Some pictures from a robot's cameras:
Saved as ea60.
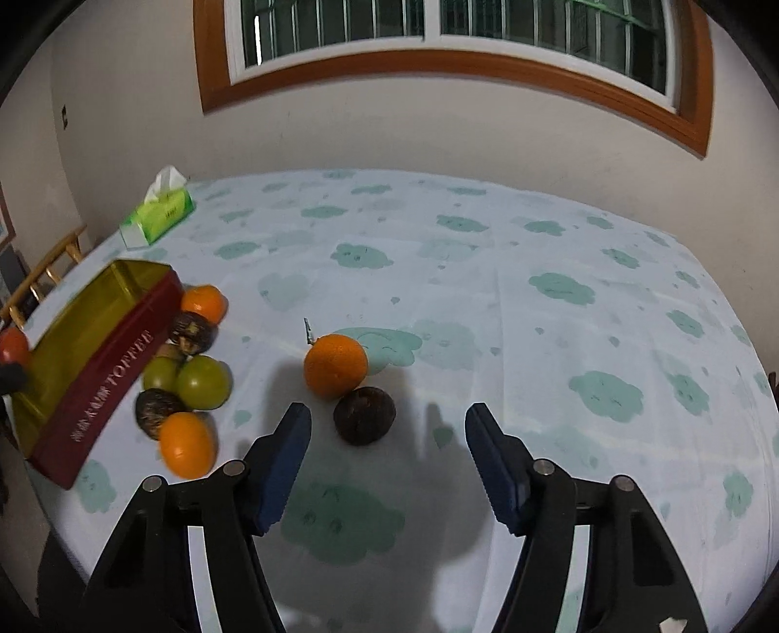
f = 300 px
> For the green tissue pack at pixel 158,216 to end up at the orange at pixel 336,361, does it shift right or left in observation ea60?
right
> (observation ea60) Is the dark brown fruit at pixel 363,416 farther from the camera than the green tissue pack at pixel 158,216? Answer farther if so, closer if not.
closer
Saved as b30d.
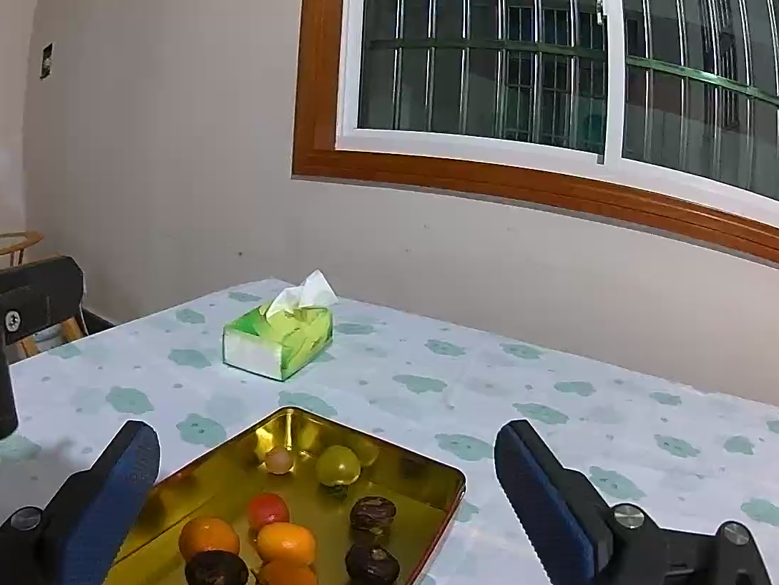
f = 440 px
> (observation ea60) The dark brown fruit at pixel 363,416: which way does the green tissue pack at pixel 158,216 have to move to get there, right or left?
right
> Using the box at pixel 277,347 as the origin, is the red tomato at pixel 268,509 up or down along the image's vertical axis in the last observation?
down
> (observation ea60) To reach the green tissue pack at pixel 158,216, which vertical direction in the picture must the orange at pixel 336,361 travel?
up
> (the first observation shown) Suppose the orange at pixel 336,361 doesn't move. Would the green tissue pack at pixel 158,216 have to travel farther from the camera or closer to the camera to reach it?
closer
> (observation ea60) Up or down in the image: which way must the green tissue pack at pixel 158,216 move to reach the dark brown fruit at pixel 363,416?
down
